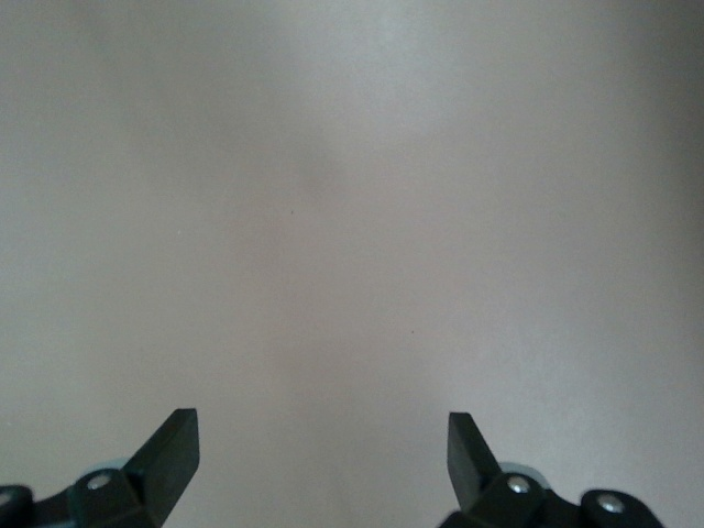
With the surface at 612,177 as zero, what's the depth of the surface at 145,295? Use a full sentence.

Depth-wise, the surface at 145,295 exceeds the surface at 612,177 by 5.5 cm.

Find the depth of the surface at 343,202. Use a full sentence.

Seen from the camera, the surface at 343,202 lies at a depth of 38.5 cm.

What's the depth to the surface at 620,464? Use a full sentence.

The range from the camera to the surface at 620,464 is 38.5 cm.

